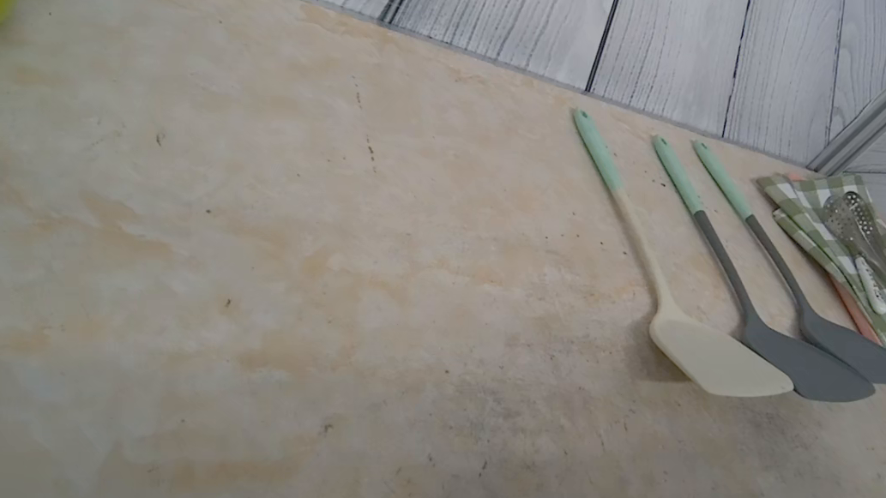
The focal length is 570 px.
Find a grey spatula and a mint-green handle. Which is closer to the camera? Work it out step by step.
Grey spatula: at (882, 366), depth: about 50.5 cm
Mint-green handle: at (665, 152), depth: about 60.0 cm
Comparison: 50.5 < 60.0
Answer: grey spatula
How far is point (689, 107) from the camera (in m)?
0.691
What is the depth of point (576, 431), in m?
0.338
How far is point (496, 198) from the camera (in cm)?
42.8
